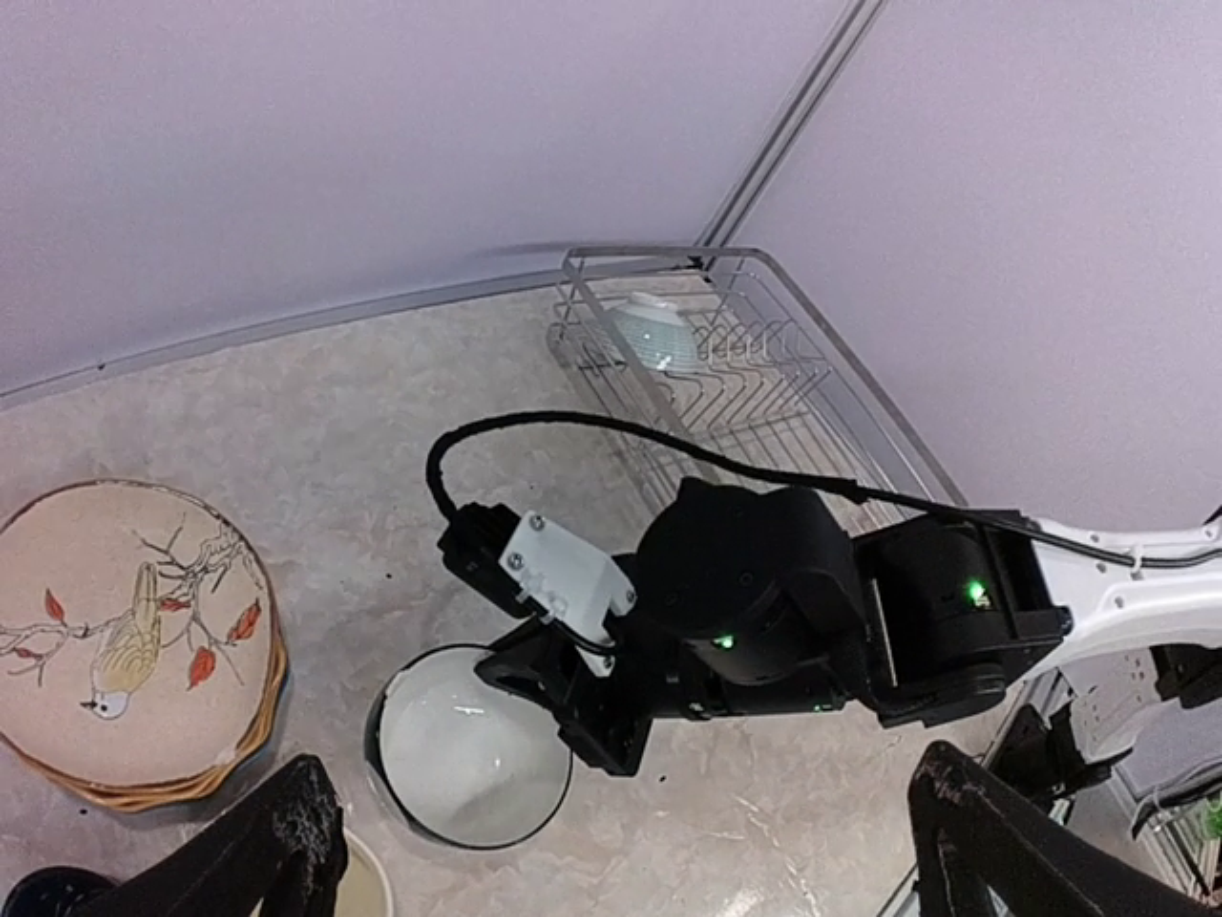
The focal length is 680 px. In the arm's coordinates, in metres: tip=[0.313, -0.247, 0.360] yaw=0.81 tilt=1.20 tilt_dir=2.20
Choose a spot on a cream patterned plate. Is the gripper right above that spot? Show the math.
Cream patterned plate: at (142, 648)
Spot straight below the gripper: (388, 892)
Error right in the picture ~ -0.169 m
Error up in the picture ~ 0.103 m
Picture right, in the arm's axes = (cos(yaw), sin(yaw)) = (cos(0.81), sin(0.81)) = (0.689, 0.724)
Picture up, in the arm's axes = (-sin(yaw), cos(yaw)) = (-0.724, 0.689)
Move = error right * picture right + error up * picture up = -0.169 * (0.689, 0.724) + 0.103 * (-0.724, 0.689) = (-0.191, -0.051) m
Target = tip + move = (0.313, -0.247) + (-0.191, -0.051) = (0.122, -0.298) m
Distance to move = sqrt((-0.191)**2 + (-0.051)**2) = 0.198 m
Lined up (within 0.02 m)? 0.198 >= 0.02, so no
